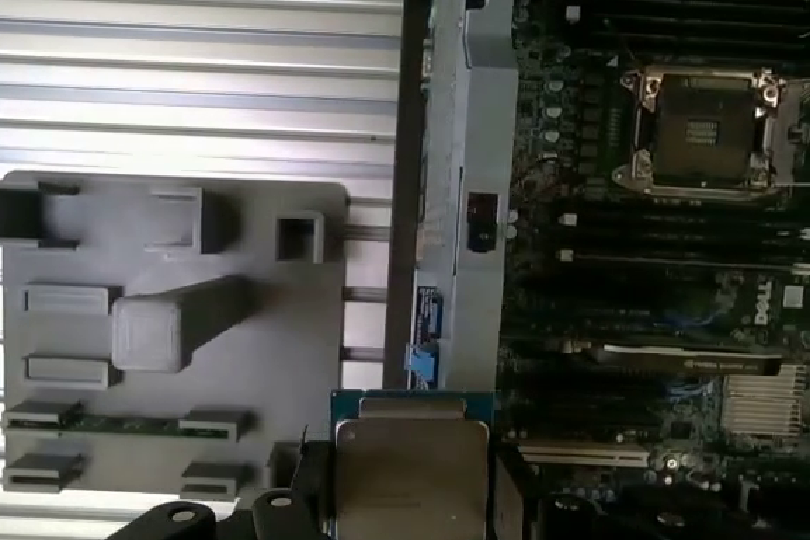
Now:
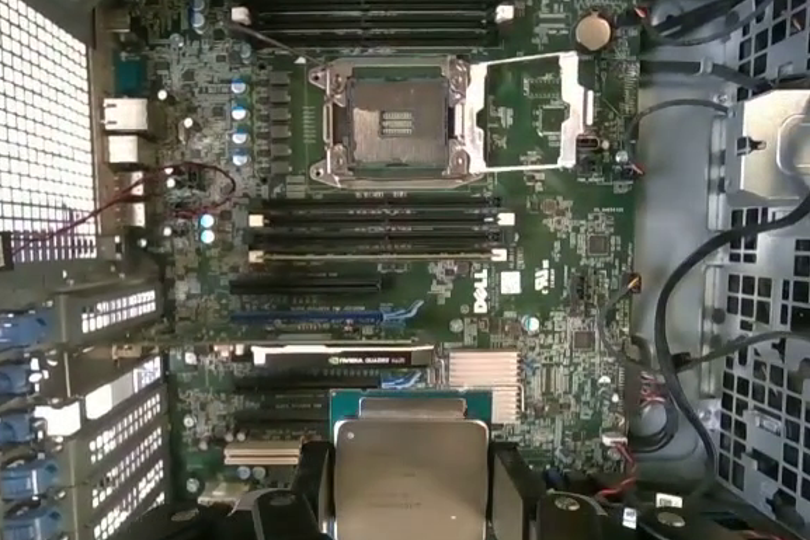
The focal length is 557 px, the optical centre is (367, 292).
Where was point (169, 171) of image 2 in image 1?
hidden
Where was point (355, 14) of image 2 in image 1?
[673, 21]
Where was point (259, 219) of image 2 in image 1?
[573, 218]
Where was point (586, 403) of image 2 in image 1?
out of view
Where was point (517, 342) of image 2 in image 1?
[793, 356]
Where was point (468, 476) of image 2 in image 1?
moved
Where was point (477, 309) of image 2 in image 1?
[758, 320]
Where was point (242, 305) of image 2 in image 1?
[528, 302]
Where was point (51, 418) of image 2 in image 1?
hidden
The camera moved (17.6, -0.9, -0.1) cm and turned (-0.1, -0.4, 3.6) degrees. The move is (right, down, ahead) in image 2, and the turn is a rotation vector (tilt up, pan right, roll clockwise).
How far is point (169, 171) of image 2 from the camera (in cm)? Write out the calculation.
Same point in image 1: hidden, so can't triangulate
Estimated depth: about 32.3 cm
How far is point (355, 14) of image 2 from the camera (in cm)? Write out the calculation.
Same point in image 1: (673, 21)
Lens distortion: small
Corrected for the turn = (673, 21) rotated by (0.1, 0.4, -3.6) degrees = (661, 0)
Parallax in x = 661 - 355 = 306 px
Pixels from centre = 661 - 367 = 294 px
Depth = (focal length * move right - pixels from centre * move ahead) / parallax = (557 * 17.6 - 294 * (-0.1)) / 306 = (9803.2 - (-29.4)) / 306 = 9832.6 / 306 = 32.1 cm
